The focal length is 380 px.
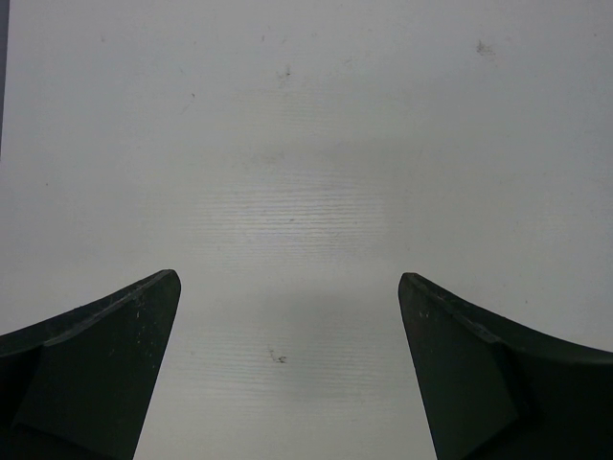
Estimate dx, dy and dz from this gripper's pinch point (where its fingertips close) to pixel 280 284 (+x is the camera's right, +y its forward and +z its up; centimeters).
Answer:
(-1.6, 20.1, -2.8)

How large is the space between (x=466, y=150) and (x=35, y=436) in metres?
0.369

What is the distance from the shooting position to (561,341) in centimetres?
7.9

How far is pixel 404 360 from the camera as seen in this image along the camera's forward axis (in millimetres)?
341

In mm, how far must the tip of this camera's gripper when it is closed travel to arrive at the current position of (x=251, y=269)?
207

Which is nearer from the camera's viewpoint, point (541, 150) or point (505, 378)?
point (505, 378)

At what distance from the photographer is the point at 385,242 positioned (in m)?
0.350

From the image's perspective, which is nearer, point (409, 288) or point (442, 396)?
point (442, 396)

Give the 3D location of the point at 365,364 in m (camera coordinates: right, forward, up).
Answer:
(0.057, 0.342, -0.118)

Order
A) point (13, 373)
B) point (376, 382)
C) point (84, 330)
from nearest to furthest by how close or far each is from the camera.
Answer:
point (13, 373), point (84, 330), point (376, 382)

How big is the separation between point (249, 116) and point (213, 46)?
0.081 m

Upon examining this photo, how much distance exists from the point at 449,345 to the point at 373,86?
1.031 feet

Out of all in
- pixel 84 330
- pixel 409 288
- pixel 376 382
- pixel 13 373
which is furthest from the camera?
pixel 376 382

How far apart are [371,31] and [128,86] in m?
0.246

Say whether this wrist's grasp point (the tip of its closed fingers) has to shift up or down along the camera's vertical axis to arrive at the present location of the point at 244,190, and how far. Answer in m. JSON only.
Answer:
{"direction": "up", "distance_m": 0.061}

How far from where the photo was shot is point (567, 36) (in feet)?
1.174

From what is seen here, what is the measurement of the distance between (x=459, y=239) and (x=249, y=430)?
0.262 metres

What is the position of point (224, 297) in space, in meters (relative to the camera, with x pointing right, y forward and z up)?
(-0.073, 0.351, -0.057)

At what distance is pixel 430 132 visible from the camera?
35.5cm

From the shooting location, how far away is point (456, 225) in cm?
34.9

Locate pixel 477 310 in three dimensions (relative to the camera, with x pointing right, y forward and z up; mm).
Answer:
(47, 101, -20)

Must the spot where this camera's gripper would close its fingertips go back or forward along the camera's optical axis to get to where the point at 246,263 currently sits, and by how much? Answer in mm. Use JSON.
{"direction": "forward", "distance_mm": 203}

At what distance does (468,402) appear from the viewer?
8.9 cm

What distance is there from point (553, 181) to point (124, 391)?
0.388 meters

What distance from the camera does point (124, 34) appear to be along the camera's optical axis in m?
0.372

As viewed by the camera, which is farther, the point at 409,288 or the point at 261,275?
the point at 261,275

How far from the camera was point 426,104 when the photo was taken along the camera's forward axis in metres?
0.358
